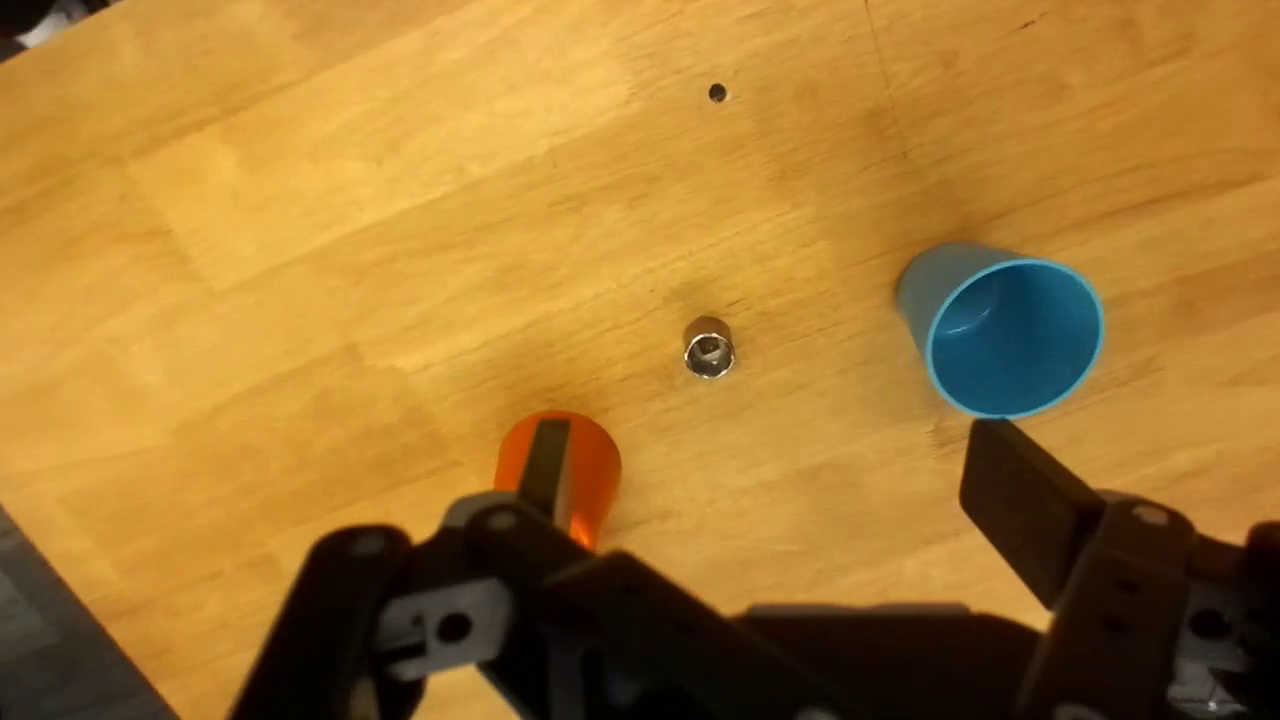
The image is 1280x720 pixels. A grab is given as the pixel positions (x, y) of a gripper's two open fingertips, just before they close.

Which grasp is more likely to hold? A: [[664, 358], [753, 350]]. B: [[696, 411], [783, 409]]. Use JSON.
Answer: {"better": "A", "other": "misses"}

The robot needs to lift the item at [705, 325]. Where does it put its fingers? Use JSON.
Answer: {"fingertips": [[665, 347], [750, 337]]}

